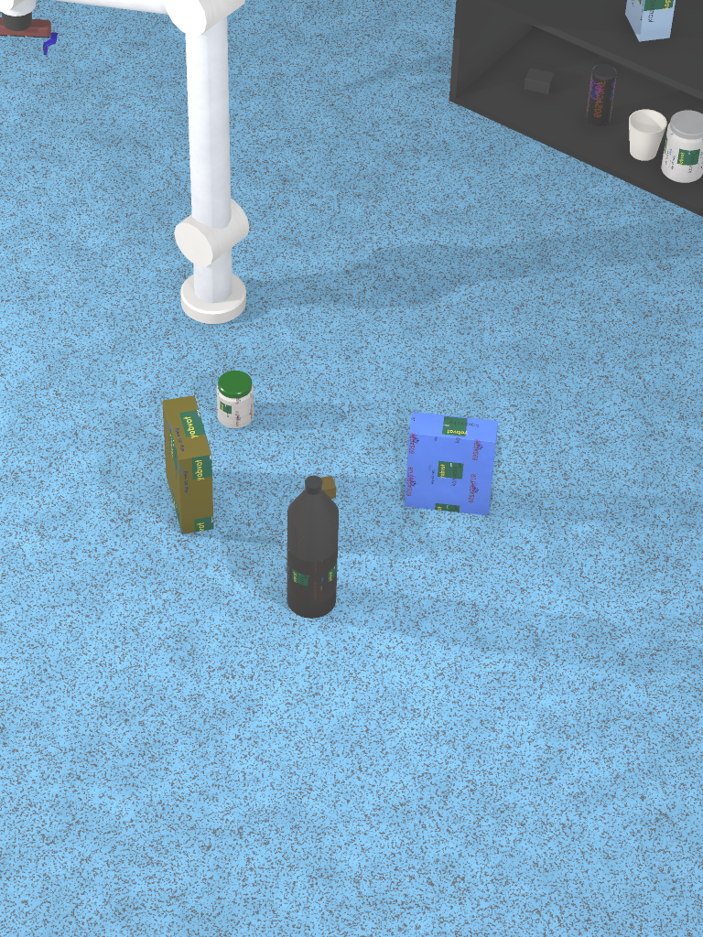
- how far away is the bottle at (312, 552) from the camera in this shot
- 3.96m
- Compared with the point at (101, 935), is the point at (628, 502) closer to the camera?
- nope
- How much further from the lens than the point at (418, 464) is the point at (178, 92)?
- 0.90m
